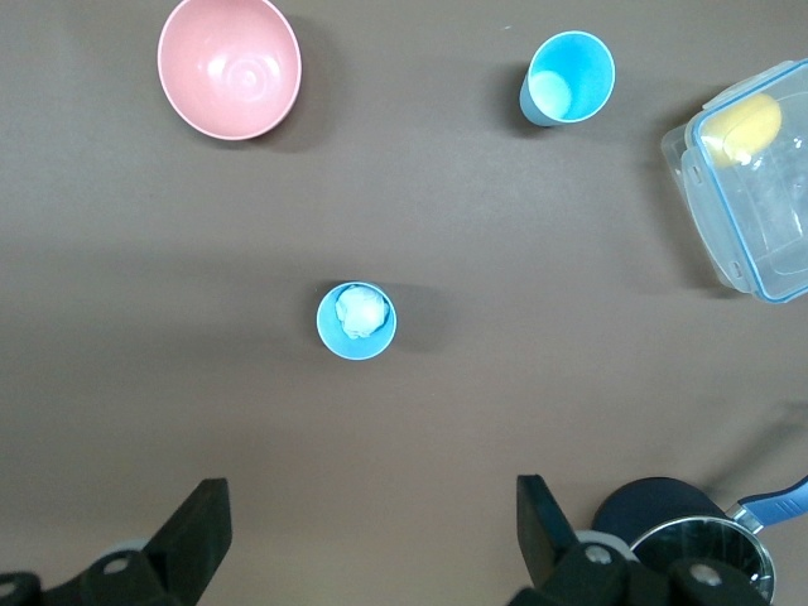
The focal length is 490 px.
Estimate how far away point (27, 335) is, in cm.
55.3
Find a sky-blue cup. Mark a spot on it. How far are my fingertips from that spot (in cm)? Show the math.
Where the fingertips would meet: at (375, 482), depth: about 16.4 cm
Sky-blue cup: at (568, 85), depth: about 49.6 cm
Ahead = object depth - fingertip depth = 49.6 - 16.4 = 33.2 cm
Right of the fingertips: about 17.6 cm
Down from the fingertips: about -28.4 cm
Straight-line distance = sqrt(ahead^2 + right^2 + down^2) = sqrt(33.2^2 + 17.6^2 + (-28.4)^2) = 47.1 cm
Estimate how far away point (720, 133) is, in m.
0.454
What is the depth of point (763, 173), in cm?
47.1
